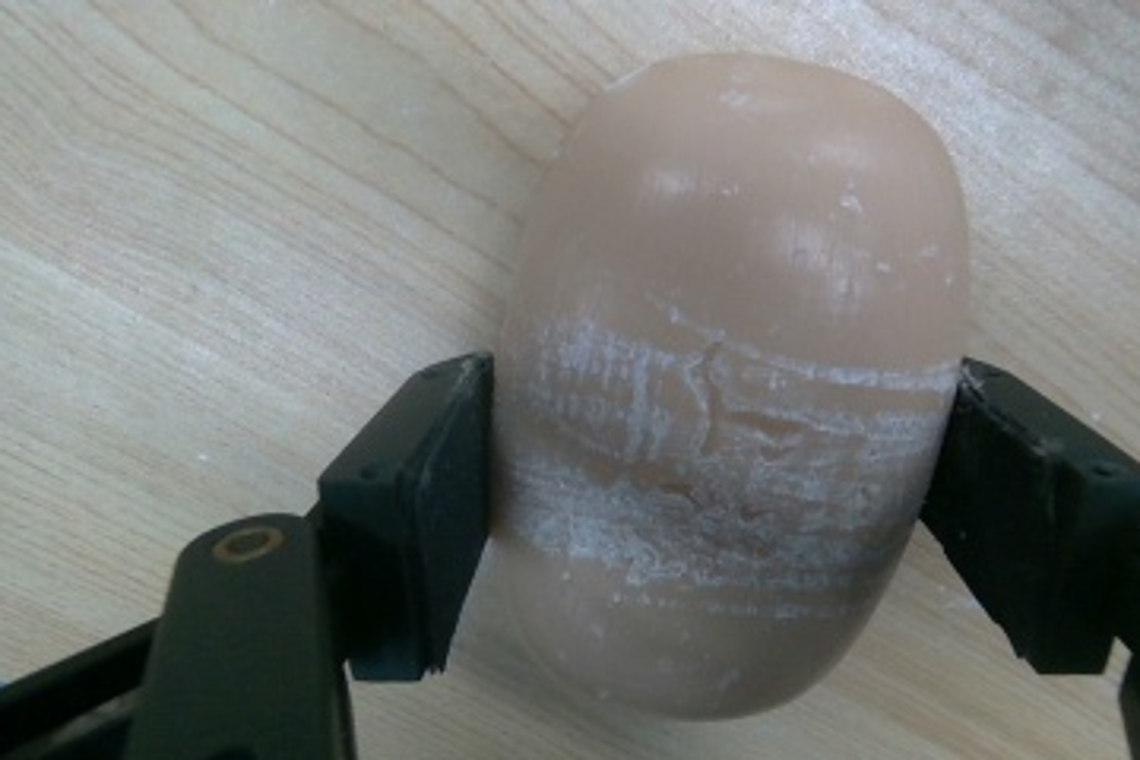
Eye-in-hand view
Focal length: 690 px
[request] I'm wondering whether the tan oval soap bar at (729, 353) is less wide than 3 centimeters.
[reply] no
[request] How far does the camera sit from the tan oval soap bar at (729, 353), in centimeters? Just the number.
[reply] 7.0
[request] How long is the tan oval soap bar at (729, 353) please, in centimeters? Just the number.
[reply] 7.5
